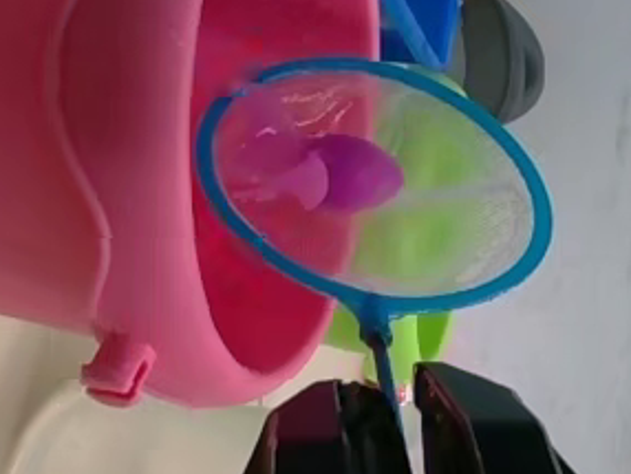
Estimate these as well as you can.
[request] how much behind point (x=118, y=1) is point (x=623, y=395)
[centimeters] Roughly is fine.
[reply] 59 centimeters.
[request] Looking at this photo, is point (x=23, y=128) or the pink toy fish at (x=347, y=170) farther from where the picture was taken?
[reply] The pink toy fish at (x=347, y=170).
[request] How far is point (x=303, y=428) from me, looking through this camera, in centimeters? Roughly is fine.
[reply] 8 centimeters.
